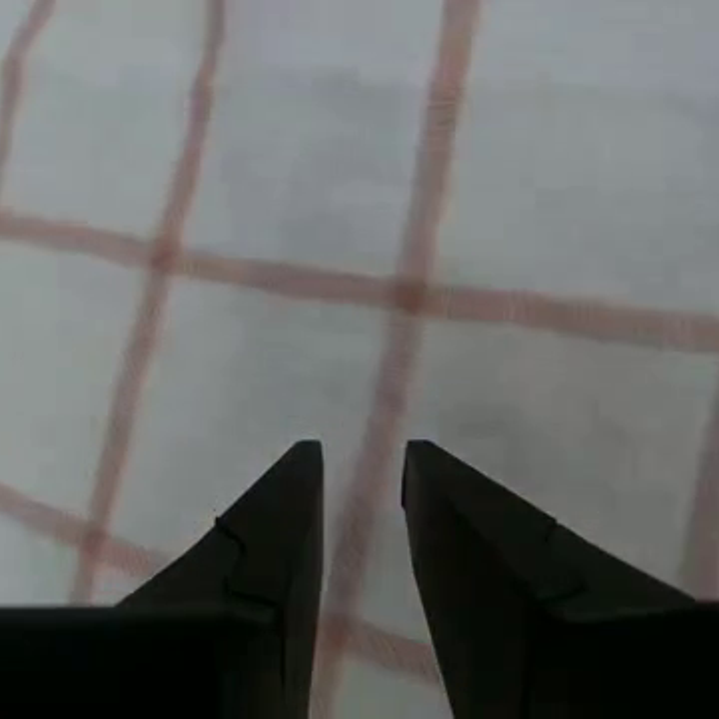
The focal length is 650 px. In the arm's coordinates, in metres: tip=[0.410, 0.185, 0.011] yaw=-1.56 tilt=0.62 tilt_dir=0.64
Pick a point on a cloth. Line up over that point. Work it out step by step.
Cloth: pixel (532, 230)
Where the gripper would land: (400, 468)
Error right in the image ≈ 0.026 m
Error up in the image ≈ 0.045 m
Image right, in the arm's axes = (cos(yaw), sin(yaw)) = (cos(-1.56), sin(-1.56)) = (0.011, -1.000)
Image up, in the arm's axes = (-sin(yaw), cos(yaw)) = (1.000, 0.011)
Move = error right * image right + error up * image up = 0.026 * (0.011, -1.000) + 0.045 * (1.000, 0.011) = (0.045, -0.026) m
Goal = tip + move = (0.410, 0.185) + (0.045, -0.026) = (0.455, 0.159) m
Distance to move = sqrt(0.045^2 + (-0.026)^2) = 0.052 m
Lined up before moving (within 0.02 m)? 0.052 >= 0.02, so no
